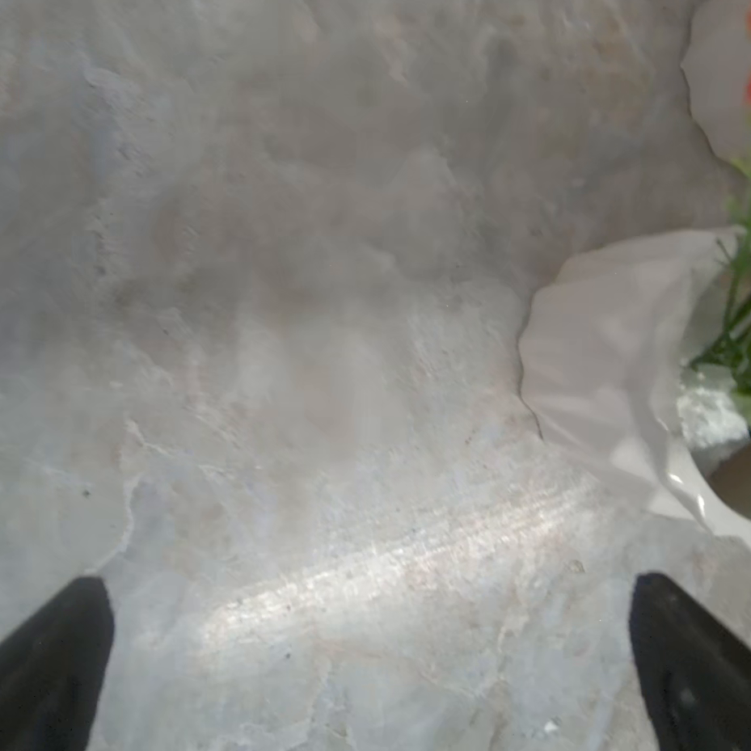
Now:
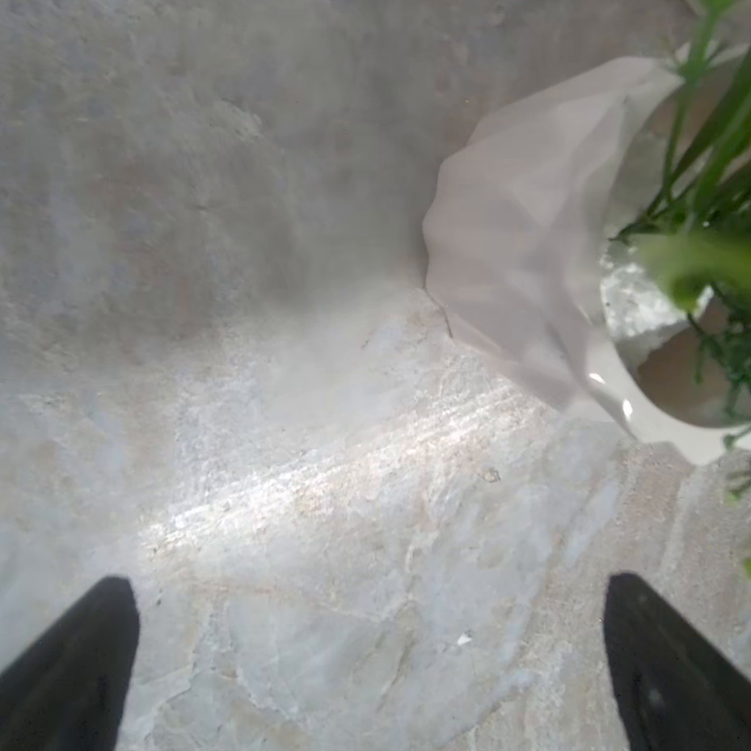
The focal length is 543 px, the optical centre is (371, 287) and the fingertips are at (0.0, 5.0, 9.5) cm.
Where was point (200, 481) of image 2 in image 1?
[329, 549]
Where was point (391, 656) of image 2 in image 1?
[483, 735]
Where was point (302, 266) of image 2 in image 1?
[420, 373]
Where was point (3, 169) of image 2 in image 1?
[208, 292]
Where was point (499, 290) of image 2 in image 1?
[588, 403]
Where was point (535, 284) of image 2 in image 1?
[621, 400]
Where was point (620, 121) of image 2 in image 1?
[688, 286]
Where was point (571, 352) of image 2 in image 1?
[654, 457]
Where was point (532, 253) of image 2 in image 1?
[619, 376]
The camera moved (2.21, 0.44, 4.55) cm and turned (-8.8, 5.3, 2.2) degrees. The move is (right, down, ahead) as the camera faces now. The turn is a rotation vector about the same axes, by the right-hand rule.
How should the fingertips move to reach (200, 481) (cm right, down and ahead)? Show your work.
Match in image 1: (329, 549)
Lens distortion: small
With the camera's turn undone = (329, 549) rotated by (8.8, -5.3, -2.2) degrees = (290, 457)
Disparity in x = 290 − 200 = 90 px
Pixels from centre = 290 − 371 = -81 px
Depth = (focal length × move right − pixels from centre × move ahead) ÷ disparity = (543 × 2.21 − (-81) × 4.55) ÷ 90 = (1200.03 − (-368.55)) ÷ 90 = 1568.58 ÷ 90 = 17.4 cm
Right of the camera ≈ -5.5 cm
Down from the camera ≈ 5.8 cm
From the fingertips = (right, down, depth) − fingertips = (-5.5, 5.8, 17.4) − (0.0, 5.0, 9.5) = (-5.5, 0.8, 7.9) cm
Between the fingers? no
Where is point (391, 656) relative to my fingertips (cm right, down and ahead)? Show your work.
Match in image 1: (483, 735)
Lens distortion: small, but non-square pixels can throw off triangulation
Estimated depth ≈ 20.3 cm
Right of the camera ≈ 0.7 cm
Down from the camera ≈ 12.9 cm
From the fingertips = (right, down, depth) − fingertips = (0.7, 12.9, 20.3) − (0.0, 5.0, 9.5) = (0.7, 7.9, 10.8) cm
Between the fingers? no
